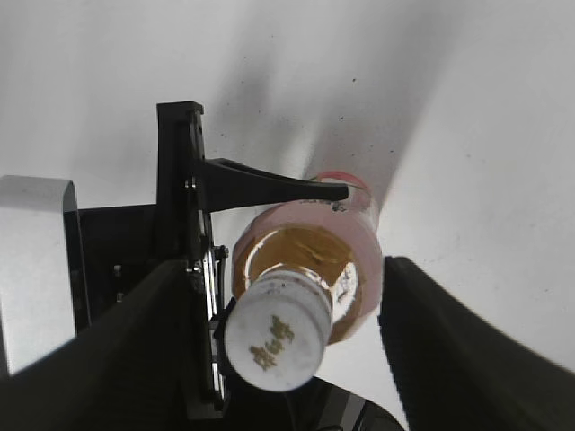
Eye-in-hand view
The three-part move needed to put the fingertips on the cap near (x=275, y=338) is 0.1 inches to the left, 0.3 inches down and 0.4 inches back.
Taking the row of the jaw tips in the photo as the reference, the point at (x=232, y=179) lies above it.
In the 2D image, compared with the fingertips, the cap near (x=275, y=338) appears lower.
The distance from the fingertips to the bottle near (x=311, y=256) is 1.0 inches.
